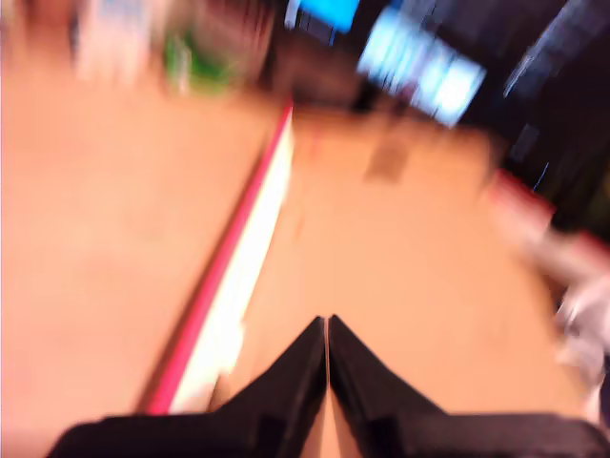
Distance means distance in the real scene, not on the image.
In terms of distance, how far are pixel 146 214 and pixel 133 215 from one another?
10 millimetres

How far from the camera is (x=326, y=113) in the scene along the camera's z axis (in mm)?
637

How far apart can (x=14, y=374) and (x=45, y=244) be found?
0.291 ft

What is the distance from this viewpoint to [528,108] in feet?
1.714

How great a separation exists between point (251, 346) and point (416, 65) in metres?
0.354

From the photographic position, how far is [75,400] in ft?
0.729

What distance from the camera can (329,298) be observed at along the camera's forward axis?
38.4cm

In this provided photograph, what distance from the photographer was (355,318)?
14.89 inches

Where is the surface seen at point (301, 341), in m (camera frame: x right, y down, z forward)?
(-0.004, 0.027, 0.112)

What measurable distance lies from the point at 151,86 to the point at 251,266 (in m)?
0.263

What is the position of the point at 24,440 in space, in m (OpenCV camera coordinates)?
(-0.135, 0.094, 0.199)

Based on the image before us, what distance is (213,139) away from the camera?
1.527ft

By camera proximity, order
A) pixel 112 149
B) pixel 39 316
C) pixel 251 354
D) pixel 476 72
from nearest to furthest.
pixel 39 316 → pixel 251 354 → pixel 112 149 → pixel 476 72

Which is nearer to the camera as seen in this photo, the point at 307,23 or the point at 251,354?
the point at 251,354

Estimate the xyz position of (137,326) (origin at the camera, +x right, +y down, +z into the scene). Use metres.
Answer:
(-0.110, 0.055, 0.268)

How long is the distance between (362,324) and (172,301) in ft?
0.534

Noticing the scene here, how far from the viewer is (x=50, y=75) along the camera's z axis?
397 millimetres

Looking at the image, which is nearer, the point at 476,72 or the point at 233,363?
the point at 233,363

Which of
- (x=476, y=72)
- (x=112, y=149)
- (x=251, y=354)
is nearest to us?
(x=251, y=354)

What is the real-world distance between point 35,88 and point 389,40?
1.115 ft

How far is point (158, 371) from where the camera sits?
25.7 centimetres

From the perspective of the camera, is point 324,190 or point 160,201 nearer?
point 160,201

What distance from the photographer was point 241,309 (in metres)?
0.321
